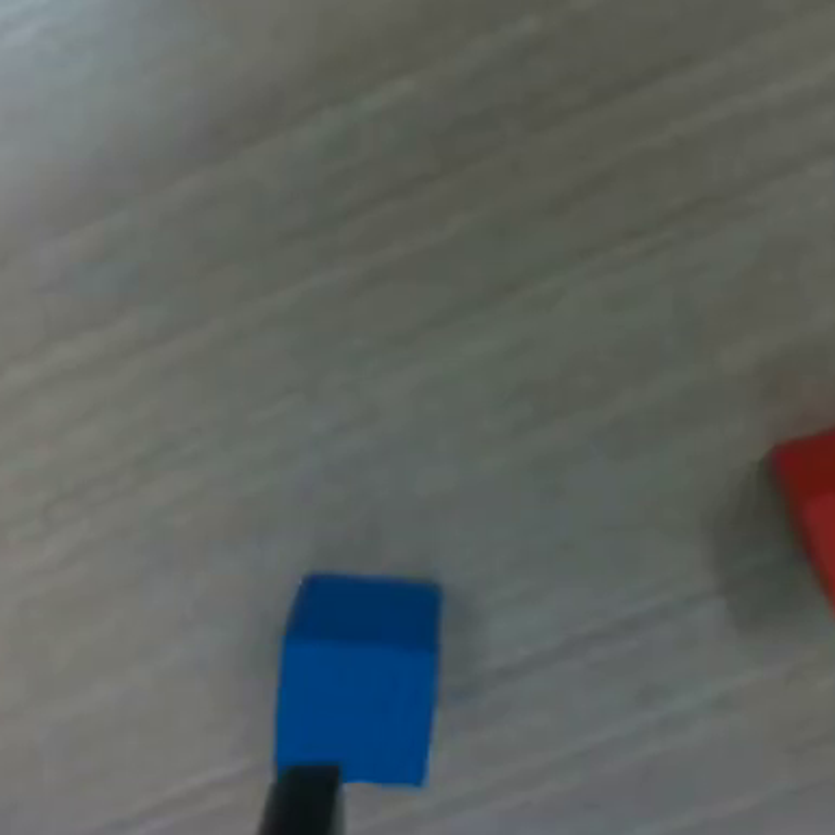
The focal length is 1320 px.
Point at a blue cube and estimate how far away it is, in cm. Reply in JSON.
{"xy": [356, 695], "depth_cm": 21.7}
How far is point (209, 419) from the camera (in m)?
0.233
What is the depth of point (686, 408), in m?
0.230
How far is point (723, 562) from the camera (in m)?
0.237
